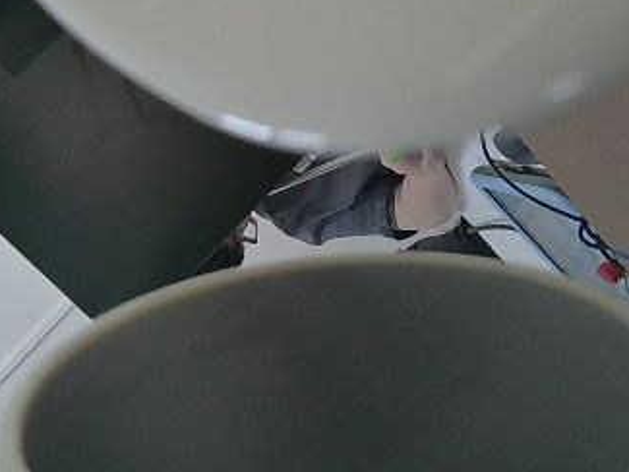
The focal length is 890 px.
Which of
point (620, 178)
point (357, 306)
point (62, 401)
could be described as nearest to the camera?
point (62, 401)

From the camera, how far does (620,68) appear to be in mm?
110

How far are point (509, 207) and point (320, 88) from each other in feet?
3.694

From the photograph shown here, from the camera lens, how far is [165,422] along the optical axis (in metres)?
0.142

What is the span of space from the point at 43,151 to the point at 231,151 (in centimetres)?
14.8

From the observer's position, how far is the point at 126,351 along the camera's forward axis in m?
0.137

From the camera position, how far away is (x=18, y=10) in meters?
0.702

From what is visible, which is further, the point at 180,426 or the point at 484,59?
the point at 180,426

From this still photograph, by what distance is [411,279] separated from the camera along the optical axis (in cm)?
14.3

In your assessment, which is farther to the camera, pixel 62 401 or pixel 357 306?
pixel 357 306

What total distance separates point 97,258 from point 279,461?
1.903 feet

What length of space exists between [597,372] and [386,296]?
0.110 feet

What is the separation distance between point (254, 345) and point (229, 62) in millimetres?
50

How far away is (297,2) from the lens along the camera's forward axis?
0.113m

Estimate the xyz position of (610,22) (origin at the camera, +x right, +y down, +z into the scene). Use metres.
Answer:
(0.034, -0.025, 0.102)

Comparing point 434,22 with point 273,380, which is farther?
point 273,380

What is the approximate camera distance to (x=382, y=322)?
0.476 feet

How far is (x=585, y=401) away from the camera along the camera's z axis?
13.3 cm

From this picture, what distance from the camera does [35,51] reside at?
0.702m

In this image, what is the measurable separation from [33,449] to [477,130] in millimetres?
70

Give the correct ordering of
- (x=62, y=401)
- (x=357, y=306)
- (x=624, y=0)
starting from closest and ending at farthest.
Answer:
(x=624, y=0) < (x=62, y=401) < (x=357, y=306)

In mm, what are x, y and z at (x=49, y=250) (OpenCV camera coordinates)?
(-208, 11, 699)

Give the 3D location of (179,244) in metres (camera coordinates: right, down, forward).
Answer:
(-0.108, 0.007, 0.715)
